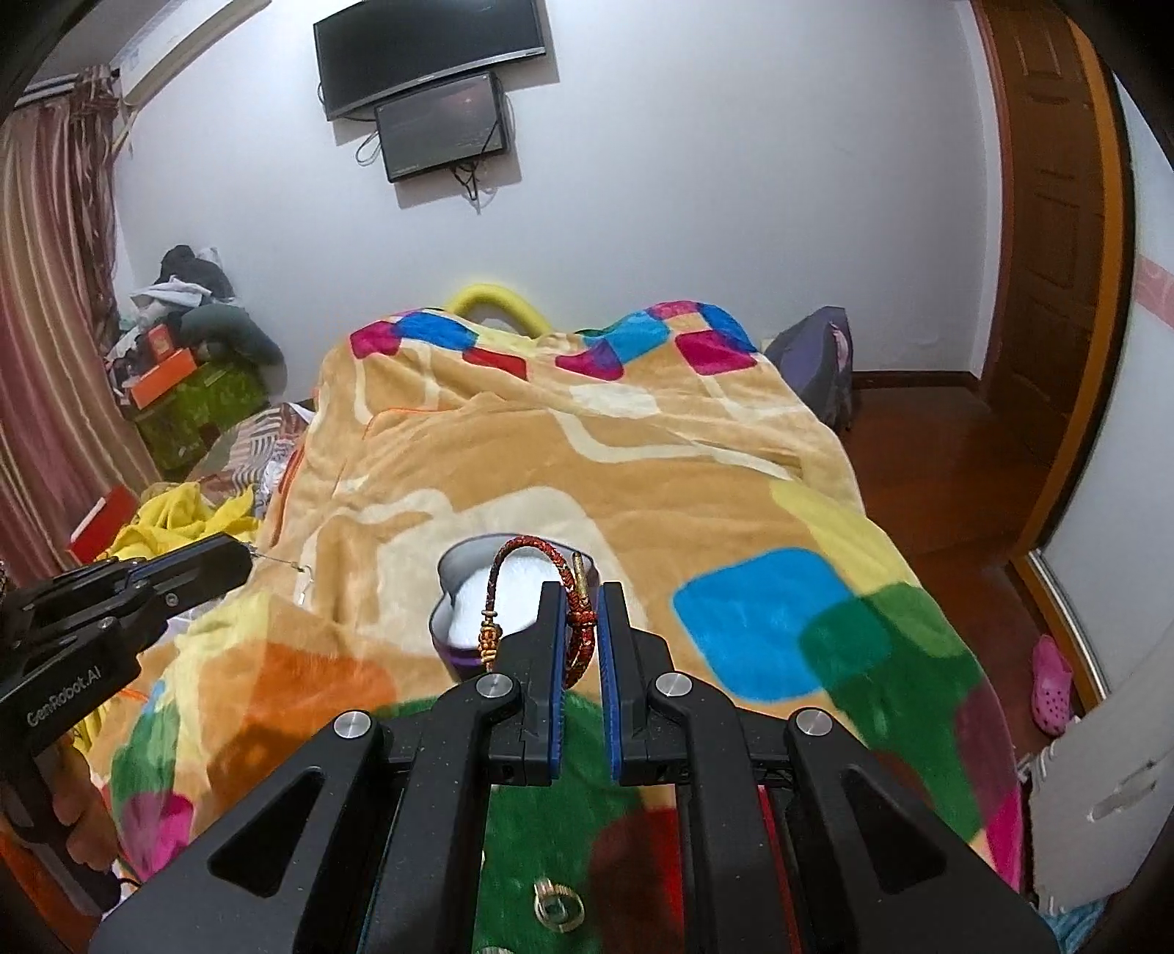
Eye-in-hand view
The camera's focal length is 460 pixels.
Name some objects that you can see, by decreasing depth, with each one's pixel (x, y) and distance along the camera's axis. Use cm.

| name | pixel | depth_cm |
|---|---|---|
| gray backpack | [814, 356] | 122.8 |
| colorful patterned blanket | [658, 444] | 39.1 |

